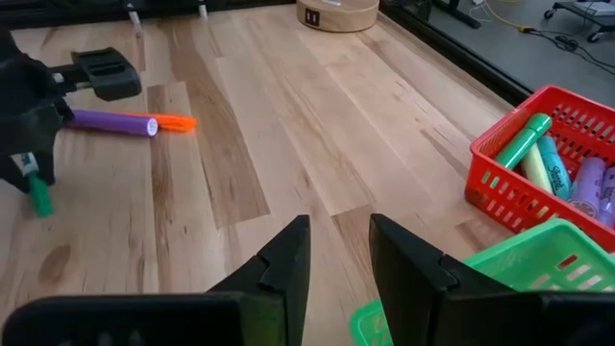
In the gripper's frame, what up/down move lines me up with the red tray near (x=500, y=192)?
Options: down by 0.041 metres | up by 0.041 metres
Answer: down by 0.041 metres
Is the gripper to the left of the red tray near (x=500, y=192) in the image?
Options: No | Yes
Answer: Yes
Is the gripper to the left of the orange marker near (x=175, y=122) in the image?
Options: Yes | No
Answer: No
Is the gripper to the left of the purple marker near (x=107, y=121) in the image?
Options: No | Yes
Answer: No
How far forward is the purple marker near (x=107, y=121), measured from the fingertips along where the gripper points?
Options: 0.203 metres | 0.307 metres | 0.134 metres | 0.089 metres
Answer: 0.203 metres
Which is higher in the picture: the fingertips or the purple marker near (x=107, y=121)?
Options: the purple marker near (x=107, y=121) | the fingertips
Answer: the purple marker near (x=107, y=121)
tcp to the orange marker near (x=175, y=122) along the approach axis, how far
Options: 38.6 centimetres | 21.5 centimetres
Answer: 21.5 centimetres
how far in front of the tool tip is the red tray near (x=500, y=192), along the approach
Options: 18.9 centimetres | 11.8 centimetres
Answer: 11.8 centimetres
